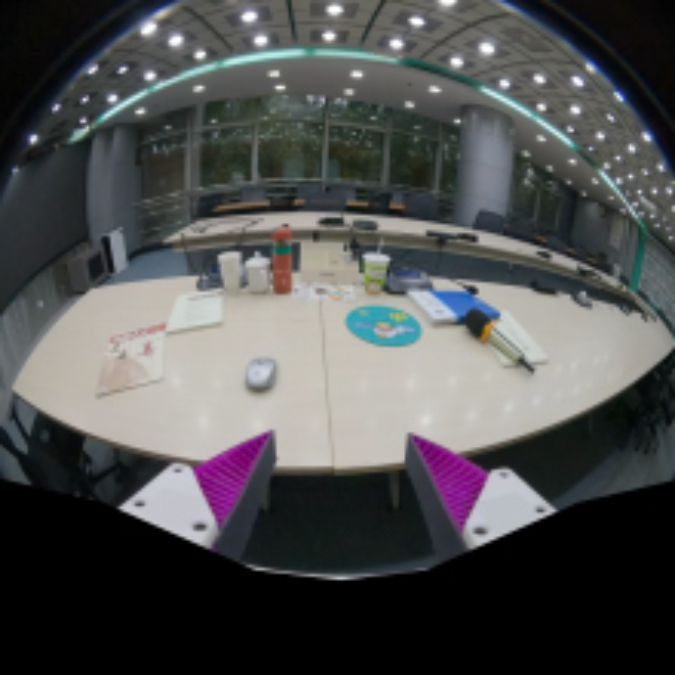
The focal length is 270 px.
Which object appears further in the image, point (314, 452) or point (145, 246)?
point (145, 246)

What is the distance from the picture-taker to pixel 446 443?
0.429 m

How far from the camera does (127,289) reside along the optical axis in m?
0.928

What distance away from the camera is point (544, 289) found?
3.827 ft

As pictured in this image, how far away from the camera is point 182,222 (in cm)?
442.4

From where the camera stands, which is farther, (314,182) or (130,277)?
(314,182)

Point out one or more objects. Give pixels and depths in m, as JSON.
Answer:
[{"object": "worktop", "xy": [366, 378], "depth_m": 0.568}]

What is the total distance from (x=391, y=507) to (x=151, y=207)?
6160 mm

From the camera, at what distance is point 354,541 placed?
84.4 cm

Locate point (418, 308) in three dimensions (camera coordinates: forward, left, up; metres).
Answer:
(0.866, -0.271, 0.098)

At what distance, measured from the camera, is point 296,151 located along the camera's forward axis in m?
4.353

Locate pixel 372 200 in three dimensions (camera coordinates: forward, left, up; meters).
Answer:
(3.070, -0.441, 1.727)

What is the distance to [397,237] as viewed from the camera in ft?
6.566

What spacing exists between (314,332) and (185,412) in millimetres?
386

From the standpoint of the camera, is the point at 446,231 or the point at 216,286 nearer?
the point at 216,286

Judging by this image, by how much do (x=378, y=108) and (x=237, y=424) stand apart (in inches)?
241.01

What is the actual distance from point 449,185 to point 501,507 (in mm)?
6595

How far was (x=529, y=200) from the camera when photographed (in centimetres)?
509.1
